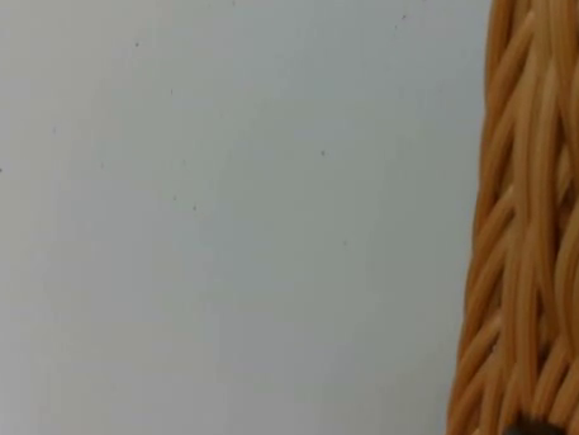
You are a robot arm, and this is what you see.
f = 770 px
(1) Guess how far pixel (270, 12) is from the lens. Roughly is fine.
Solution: Close to 22cm.
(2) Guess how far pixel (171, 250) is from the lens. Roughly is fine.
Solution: Close to 23cm.
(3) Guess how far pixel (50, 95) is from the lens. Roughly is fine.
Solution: Close to 21cm.
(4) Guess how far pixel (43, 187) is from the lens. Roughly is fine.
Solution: Close to 21cm.
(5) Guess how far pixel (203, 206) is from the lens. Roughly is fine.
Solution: Close to 23cm.
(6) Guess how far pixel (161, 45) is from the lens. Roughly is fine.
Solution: Close to 22cm.
